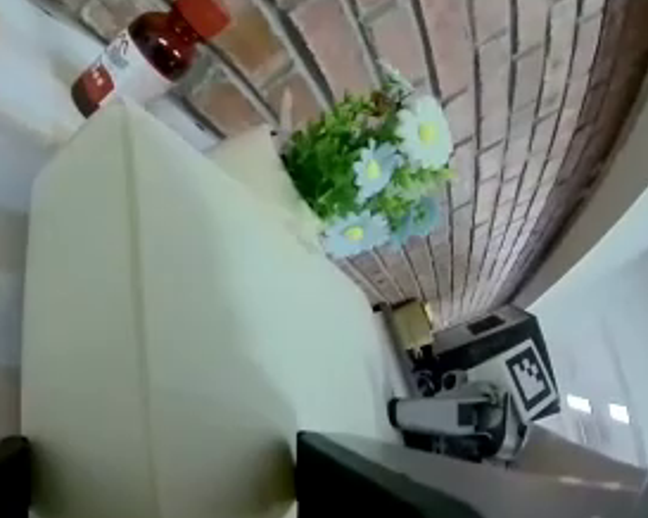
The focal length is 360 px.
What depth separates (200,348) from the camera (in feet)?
0.259

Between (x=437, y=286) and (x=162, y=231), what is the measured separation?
145.0 centimetres

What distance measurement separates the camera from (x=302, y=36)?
1.000 feet

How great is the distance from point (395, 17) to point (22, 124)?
0.339 m

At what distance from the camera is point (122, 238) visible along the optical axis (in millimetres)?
71

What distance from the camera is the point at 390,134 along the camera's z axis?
18.9cm

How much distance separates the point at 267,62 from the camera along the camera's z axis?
312 mm

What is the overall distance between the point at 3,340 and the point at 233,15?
28.9cm

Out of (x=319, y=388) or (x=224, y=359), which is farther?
(x=319, y=388)

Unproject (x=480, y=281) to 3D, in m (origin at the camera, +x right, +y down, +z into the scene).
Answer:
(0.707, 0.096, 1.694)

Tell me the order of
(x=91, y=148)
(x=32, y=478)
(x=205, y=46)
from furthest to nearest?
(x=205, y=46) → (x=91, y=148) → (x=32, y=478)

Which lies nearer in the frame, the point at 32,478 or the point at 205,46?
the point at 32,478

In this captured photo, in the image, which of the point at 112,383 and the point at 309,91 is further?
the point at 309,91

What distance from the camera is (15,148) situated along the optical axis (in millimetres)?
115

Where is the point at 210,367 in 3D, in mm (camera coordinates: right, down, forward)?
(-26, 26, 80)

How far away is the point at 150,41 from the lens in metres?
0.160

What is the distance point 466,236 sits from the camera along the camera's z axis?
3.301 feet

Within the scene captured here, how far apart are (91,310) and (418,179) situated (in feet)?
0.662

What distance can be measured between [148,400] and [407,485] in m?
0.052

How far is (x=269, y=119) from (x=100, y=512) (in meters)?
0.384

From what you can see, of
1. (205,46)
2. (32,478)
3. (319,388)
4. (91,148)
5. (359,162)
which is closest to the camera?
(32,478)

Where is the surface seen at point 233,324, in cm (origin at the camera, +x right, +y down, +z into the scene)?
(-2.3, 1.8, 9.4)

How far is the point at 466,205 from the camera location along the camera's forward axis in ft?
2.681
